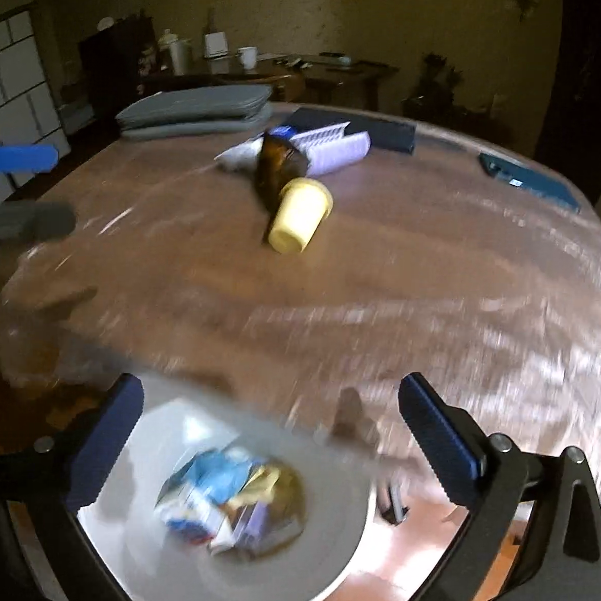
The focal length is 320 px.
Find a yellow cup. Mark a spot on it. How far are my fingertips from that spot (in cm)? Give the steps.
Where the fingertips would meet: pixel (278, 379), depth ≈ 12.9 cm
Yellow cup: pixel (307, 202), depth ≈ 19.8 cm
Ahead = object depth − fingertip depth = 19.8 − 12.9 = 6.9 cm
Right of the fingertips ≈ 1.9 cm
Down from the fingertips ≈ -9.5 cm
Distance = √(ahead² + right² + down²) = √(6.9² + 1.9² + (-9.5)²) = 11.9 cm
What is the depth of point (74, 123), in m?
2.504
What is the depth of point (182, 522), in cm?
10.6
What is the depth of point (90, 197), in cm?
28.8
